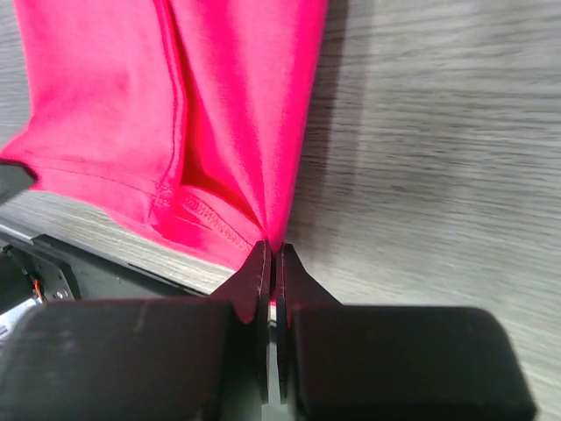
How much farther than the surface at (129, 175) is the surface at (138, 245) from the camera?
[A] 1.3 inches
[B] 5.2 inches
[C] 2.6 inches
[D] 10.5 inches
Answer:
[C] 2.6 inches
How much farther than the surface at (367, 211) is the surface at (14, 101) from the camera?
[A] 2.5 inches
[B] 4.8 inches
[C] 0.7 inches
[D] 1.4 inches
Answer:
[B] 4.8 inches
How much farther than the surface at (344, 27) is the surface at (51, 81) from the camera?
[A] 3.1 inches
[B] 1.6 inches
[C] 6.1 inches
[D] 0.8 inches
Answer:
[A] 3.1 inches
